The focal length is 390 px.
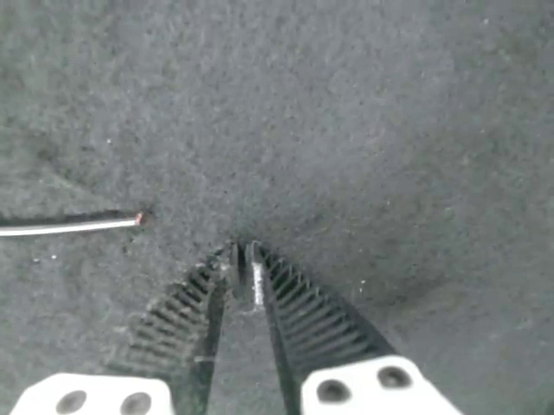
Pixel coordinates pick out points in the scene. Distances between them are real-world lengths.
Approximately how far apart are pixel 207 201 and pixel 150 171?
0.058 ft

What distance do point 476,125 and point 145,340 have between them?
0.11 meters

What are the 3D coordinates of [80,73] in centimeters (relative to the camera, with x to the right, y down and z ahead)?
(-5.3, -3.5, 10.1)

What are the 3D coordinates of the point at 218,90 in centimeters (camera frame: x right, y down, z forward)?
(-1.8, -3.2, 10.5)

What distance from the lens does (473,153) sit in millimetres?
117

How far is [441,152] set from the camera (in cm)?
11.6

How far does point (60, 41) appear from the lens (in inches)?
3.86

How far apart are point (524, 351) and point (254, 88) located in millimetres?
133

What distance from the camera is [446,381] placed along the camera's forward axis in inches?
5.64

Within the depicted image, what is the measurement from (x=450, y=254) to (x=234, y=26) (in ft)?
0.31

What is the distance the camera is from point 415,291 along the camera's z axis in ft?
0.43

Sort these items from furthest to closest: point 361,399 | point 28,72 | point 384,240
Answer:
1. point 384,240
2. point 28,72
3. point 361,399

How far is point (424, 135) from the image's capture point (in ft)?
0.38

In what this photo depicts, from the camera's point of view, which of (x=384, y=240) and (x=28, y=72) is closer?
(x=28, y=72)

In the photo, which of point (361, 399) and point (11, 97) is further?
point (11, 97)

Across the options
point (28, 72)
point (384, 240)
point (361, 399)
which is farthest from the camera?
point (384, 240)

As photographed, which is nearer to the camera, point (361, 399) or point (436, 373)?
point (361, 399)

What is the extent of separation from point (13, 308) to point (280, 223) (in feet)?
0.28

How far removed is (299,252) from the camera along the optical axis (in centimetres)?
12.2

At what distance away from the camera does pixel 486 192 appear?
12.2 centimetres

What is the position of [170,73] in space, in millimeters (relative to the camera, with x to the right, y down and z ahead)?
(-30, -35, 103)

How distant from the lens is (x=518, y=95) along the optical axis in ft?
0.37

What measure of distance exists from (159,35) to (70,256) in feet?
0.22
